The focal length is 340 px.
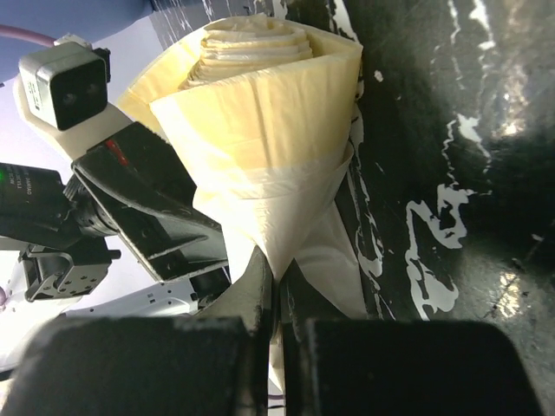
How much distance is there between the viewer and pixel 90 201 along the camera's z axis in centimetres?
26.8

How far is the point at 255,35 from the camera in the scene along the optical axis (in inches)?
4.21

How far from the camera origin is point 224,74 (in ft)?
0.358

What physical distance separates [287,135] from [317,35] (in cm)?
3.1

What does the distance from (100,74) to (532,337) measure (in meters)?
0.251

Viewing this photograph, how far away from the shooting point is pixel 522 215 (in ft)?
0.210

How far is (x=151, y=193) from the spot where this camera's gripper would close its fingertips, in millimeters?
107

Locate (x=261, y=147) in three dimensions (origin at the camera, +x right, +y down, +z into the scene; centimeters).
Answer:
(-0.6, -1.9, 10.0)

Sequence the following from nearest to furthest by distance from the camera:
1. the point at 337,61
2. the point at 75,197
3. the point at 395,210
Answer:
the point at 337,61, the point at 395,210, the point at 75,197

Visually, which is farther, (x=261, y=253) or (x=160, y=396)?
(x=261, y=253)

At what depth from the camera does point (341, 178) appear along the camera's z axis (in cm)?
12.1

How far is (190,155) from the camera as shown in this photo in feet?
0.371

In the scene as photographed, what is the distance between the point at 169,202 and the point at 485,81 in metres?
0.189

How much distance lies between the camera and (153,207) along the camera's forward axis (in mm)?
208

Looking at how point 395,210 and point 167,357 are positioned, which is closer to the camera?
point 167,357

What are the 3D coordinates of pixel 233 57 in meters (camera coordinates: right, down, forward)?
(-0.015, -0.049, 0.108)

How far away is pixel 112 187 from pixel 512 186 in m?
0.202

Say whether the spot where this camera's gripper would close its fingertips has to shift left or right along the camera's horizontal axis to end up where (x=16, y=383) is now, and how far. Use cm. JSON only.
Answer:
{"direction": "left", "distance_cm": 2.2}

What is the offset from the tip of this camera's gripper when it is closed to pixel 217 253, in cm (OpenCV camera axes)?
(-4.1, 0.9, 7.8)

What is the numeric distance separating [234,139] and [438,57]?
0.188 feet

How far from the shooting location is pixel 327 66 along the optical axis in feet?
0.283

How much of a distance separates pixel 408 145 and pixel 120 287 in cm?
88.5

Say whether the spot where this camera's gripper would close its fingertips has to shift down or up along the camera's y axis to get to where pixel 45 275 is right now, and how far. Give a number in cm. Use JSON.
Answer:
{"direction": "down", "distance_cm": 3.9}

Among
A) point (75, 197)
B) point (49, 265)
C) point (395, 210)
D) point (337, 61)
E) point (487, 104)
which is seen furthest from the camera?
point (49, 265)

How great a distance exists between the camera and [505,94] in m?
0.056

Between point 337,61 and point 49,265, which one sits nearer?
point 337,61

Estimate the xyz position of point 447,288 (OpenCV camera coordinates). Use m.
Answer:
(0.050, 0.023, 0.101)
